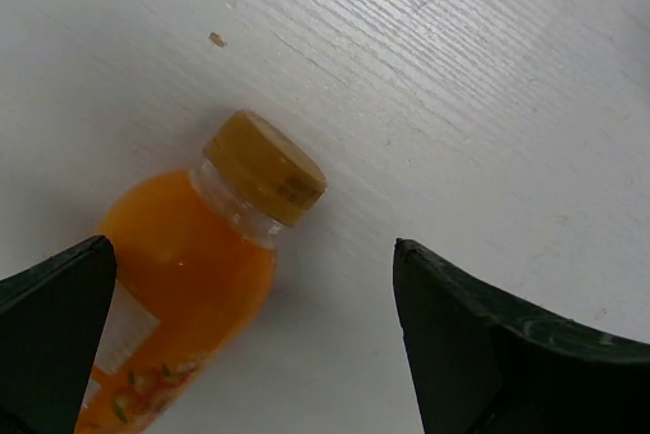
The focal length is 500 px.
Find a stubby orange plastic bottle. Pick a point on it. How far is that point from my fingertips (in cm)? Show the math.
Where the fingertips would meet: pixel (251, 249), depth ~ 14.9 cm
Stubby orange plastic bottle: pixel (192, 233), depth ~ 15.1 cm
Ahead = object depth - fingertip depth = 15.1 - 14.9 = 0.2 cm
Right of the fingertips ~ -1.8 cm
Down from the fingertips ~ -0.5 cm
Total distance = sqrt(ahead**2 + right**2 + down**2) = sqrt(0.2**2 + (-1.8)**2 + (-0.5)**2) = 1.9 cm
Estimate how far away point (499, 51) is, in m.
0.187
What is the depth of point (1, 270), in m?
0.216
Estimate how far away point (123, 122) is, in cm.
19.8
